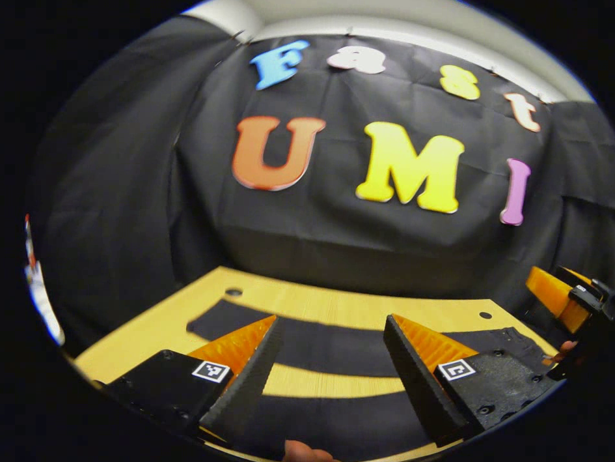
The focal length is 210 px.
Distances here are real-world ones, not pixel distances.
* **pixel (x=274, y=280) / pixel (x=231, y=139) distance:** 54.6cm.
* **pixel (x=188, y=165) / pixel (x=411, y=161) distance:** 73.5cm.
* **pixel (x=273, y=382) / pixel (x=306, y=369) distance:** 6.4cm.
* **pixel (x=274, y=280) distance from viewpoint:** 62.5cm.
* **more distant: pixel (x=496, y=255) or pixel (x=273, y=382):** Pixel (x=496, y=255).
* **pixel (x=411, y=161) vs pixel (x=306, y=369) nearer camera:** Pixel (x=306, y=369).
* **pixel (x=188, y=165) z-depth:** 62.3cm.
